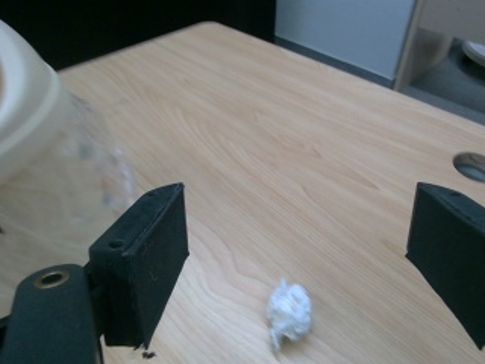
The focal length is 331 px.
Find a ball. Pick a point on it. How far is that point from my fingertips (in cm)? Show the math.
Where the fingertips would meet: pixel (296, 200), depth: about 11.2 cm
Ball: pixel (288, 310), depth: about 21.8 cm
Ahead = object depth - fingertip depth = 21.8 - 11.2 = 10.6 cm
Right of the fingertips: about 0.3 cm
Down from the fingertips: about 7.8 cm
Distance = sqrt(ahead^2 + right^2 + down^2) = sqrt(10.6^2 + 0.3^2 + 7.8^2) = 13.2 cm
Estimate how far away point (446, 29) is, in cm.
129.5
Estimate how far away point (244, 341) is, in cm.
22.9
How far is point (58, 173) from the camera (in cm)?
19.4
